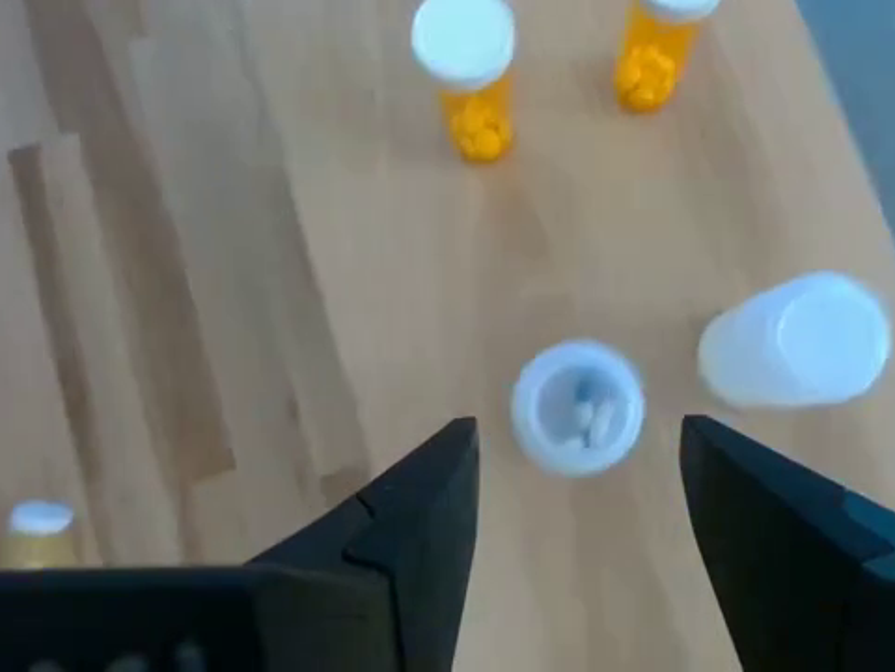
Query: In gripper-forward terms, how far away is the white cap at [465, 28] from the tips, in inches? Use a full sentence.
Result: The axial distance from the jaws to the white cap at [465, 28] is 3.0 inches.
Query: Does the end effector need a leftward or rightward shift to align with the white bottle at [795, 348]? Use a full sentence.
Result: Relative to the end effector, the white bottle at [795, 348] falls on the right.
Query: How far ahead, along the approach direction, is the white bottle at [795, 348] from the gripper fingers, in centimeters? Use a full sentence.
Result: The fingertips would draw level with the white bottle at [795, 348] after a forward move of 3.8 centimeters.
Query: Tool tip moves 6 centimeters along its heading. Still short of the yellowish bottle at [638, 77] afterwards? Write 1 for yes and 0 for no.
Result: 1
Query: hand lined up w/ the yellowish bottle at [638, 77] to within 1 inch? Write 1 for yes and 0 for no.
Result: 0
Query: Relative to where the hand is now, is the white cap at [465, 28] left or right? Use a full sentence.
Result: Relative to the end effector, the white cap at [465, 28] falls on the left.
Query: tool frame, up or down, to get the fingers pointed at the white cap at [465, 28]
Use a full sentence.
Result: To aim directly at the white cap at [465, 28], the end effector must shift, in its own frame, up.
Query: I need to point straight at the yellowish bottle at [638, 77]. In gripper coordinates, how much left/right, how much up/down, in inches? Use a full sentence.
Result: The in-plane displacement from the gripper axis to the yellowish bottle at [638, 77] amounts to 1.0 inches right and 2.6 inches up.
